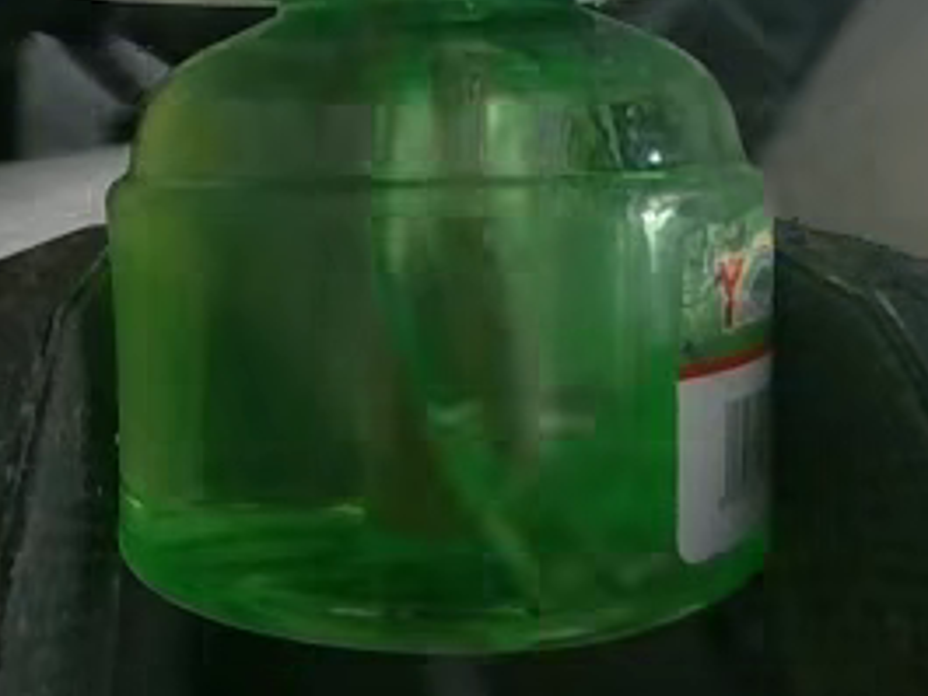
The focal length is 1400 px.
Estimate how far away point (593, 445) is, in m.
0.076
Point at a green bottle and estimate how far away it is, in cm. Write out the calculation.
Location: (418, 358)
Edge pixels: (113, 300), (768, 300)
Apparent size = 768 − 113 = 655 px
Actual size ≈ 3.8 cm
Distance = focal length × actual size / apparent size = 1400 × 3.8 / 655 = 8.1 cm
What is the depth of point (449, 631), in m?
0.077
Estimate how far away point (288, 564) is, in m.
0.078
